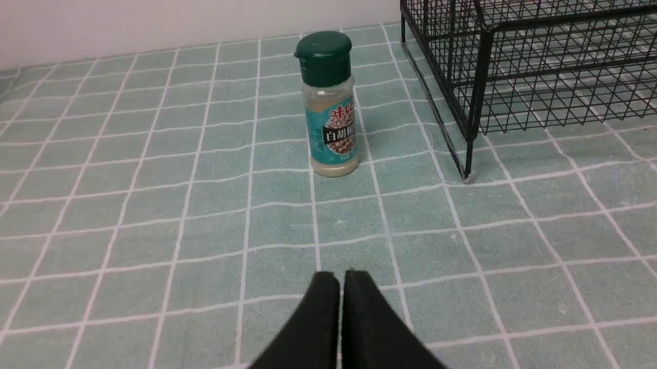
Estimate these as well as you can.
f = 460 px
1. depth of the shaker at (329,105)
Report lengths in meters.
0.318 m from the camera.
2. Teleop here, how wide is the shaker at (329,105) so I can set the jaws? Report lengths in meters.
0.035 m wide.
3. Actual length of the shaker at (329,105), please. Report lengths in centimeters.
10.6 cm end to end.
